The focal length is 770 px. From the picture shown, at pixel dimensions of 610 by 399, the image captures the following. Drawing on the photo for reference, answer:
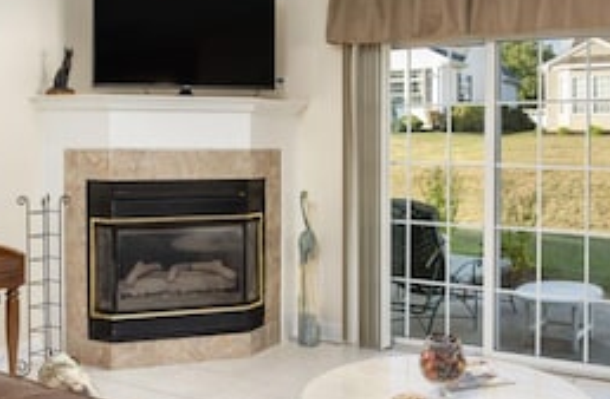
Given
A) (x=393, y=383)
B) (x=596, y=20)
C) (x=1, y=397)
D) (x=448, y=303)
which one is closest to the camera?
(x=1, y=397)

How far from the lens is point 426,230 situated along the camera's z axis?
15.6ft

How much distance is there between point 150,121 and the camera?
4.64 metres

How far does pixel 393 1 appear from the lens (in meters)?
4.59

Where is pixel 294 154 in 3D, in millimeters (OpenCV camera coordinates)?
(-62, -300, 5110)

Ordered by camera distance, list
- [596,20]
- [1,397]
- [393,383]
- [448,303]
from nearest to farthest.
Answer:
[1,397] → [393,383] → [596,20] → [448,303]

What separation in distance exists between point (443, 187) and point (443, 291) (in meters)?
0.65

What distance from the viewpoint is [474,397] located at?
2771 millimetres

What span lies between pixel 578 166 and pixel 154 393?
104 inches

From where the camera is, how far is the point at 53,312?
4.66 meters

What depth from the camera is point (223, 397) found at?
158 inches

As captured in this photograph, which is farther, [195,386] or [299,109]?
[299,109]

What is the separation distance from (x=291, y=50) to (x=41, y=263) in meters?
2.06

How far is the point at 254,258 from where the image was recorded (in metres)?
4.89

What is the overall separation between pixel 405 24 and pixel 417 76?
358mm

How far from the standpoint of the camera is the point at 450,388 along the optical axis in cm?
284

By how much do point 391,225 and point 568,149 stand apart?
3.92 ft

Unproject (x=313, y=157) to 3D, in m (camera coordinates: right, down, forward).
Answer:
(0.06, -0.28, 5.06)

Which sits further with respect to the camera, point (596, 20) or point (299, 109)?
point (299, 109)

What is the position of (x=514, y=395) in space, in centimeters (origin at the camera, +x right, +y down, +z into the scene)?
(77, 72, 277)

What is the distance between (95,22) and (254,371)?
90.7 inches

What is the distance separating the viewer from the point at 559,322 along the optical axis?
14.4 ft

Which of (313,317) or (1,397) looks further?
(313,317)
